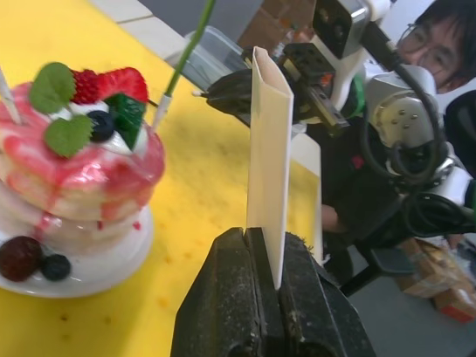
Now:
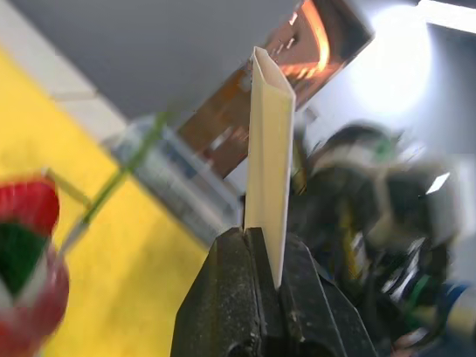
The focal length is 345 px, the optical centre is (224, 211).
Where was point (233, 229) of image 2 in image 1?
on the gripper
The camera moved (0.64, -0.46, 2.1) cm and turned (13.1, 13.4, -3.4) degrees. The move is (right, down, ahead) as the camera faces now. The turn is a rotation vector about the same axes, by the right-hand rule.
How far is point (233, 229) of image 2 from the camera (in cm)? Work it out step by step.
In image 1: it moves with the camera, so can't triangulate
Depth by eye: about 7.9 cm
